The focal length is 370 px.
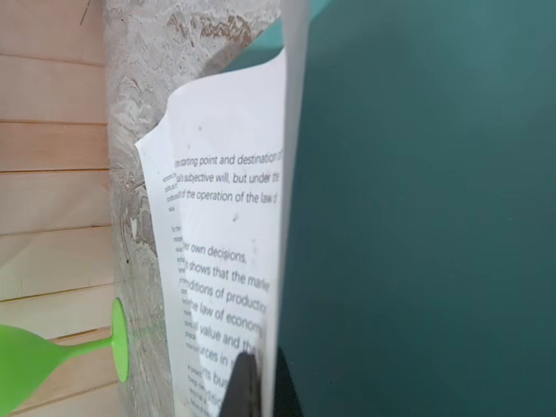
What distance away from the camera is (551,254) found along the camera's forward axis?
0.066m

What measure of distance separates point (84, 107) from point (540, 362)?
486 mm

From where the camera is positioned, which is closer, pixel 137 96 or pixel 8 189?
pixel 137 96

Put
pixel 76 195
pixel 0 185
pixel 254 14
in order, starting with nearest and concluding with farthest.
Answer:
pixel 254 14
pixel 0 185
pixel 76 195

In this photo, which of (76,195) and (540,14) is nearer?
(540,14)

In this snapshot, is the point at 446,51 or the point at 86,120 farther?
the point at 86,120

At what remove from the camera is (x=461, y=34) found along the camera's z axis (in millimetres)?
73

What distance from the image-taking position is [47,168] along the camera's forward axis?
1.359 ft

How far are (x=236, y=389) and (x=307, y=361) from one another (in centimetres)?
4.6

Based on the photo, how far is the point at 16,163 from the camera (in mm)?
395

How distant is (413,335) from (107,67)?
38.6cm

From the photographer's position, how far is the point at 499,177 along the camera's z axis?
0.232 feet

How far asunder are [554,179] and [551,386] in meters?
0.033

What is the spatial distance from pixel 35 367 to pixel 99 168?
219 mm

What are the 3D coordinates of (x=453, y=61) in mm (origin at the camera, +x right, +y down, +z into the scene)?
(35, -28, 75)

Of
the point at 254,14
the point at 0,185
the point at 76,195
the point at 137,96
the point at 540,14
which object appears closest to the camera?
the point at 540,14

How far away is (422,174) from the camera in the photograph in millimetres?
83

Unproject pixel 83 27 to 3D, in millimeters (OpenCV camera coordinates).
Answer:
(-249, -216, 426)

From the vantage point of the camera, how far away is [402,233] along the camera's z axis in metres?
0.089

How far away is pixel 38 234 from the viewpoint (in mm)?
413

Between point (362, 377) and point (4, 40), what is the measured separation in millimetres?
488

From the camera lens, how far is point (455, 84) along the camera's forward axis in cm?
7.5

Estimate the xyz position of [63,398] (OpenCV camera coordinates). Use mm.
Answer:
(-255, 208, 440)
